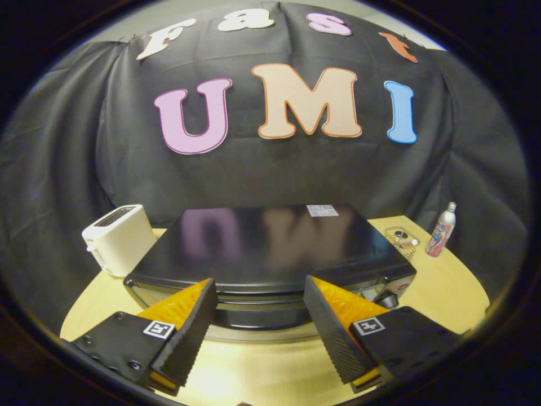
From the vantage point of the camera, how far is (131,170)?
1.896ft

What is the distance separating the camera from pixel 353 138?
56.9 centimetres

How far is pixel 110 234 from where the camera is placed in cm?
31.1

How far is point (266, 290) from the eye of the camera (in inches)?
5.83

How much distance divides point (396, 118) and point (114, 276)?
3.715 ft

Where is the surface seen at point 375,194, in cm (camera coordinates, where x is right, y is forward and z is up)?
(42.5, 66.6, 4.2)

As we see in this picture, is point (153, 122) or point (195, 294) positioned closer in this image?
point (195, 294)

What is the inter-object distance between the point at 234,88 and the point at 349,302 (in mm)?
657

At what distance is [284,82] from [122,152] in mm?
686

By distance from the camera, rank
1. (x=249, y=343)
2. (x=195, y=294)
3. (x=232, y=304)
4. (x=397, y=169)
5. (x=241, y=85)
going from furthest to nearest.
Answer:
1. (x=397, y=169)
2. (x=241, y=85)
3. (x=249, y=343)
4. (x=232, y=304)
5. (x=195, y=294)

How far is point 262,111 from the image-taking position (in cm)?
52.3

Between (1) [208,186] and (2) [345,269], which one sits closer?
(2) [345,269]

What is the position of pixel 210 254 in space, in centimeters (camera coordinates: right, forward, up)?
(-7.0, 20.0, -6.9)

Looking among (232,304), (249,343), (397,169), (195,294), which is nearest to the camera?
(195,294)

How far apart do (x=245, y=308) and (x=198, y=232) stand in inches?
5.71

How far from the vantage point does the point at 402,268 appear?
6.02 inches

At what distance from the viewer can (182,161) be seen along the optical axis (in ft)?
1.911

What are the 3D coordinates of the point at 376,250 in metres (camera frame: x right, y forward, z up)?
(0.128, 0.190, -0.064)

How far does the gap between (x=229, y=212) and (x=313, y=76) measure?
1.884 ft

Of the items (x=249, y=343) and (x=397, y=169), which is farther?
(x=397, y=169)

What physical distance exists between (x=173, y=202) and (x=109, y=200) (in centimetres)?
37.7

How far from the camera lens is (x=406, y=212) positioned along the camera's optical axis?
27.94 inches

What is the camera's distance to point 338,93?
492 millimetres
